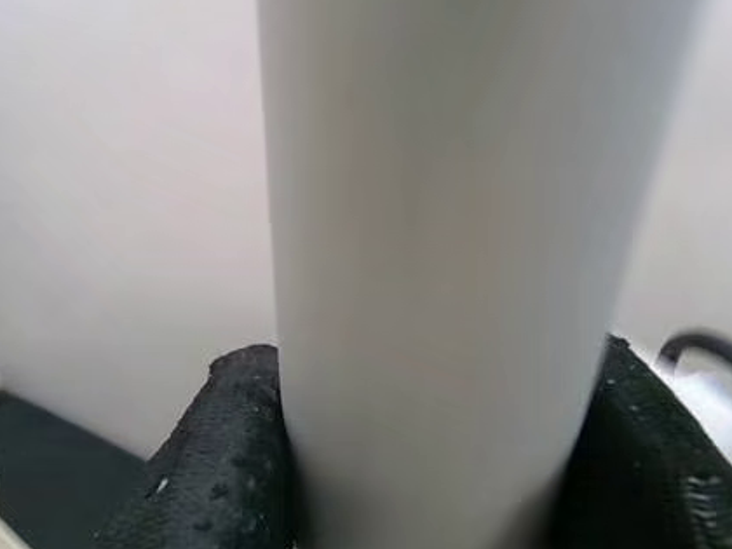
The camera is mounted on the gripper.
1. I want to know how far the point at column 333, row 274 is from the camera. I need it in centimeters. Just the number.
6.1
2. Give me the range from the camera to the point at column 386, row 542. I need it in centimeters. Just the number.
7.3
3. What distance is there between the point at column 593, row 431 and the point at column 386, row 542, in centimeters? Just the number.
2.4
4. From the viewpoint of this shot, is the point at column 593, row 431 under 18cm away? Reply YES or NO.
YES.
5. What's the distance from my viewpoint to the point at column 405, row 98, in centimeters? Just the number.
6.3
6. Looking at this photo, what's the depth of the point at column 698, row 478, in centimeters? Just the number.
6.3
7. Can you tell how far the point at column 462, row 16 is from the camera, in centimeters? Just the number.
6.1
